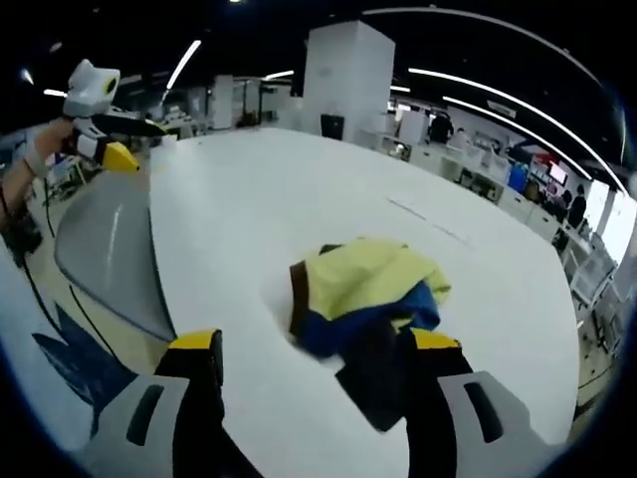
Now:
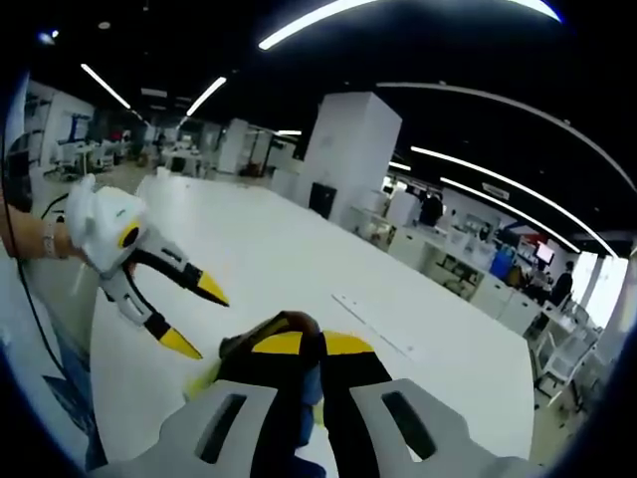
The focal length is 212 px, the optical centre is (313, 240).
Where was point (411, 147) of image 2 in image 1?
[409, 69]
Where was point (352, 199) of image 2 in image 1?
[362, 124]
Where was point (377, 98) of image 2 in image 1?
[366, 25]
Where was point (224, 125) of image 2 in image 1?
[208, 86]
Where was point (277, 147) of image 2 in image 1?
[268, 92]
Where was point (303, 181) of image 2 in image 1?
[307, 116]
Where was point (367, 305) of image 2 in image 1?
[419, 205]
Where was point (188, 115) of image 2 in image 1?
[169, 87]
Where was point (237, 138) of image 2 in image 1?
[226, 94]
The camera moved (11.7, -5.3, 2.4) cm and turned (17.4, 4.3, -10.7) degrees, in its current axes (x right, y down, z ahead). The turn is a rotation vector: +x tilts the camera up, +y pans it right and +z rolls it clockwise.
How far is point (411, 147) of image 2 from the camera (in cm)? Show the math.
Same point in image 1: (409, 69)
Lens distortion: too large to triangulate
Depth: about 480.3 cm
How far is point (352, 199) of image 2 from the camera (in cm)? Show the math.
Same point in image 1: (362, 124)
Lens distortion: too large to triangulate
Depth: about 310.0 cm
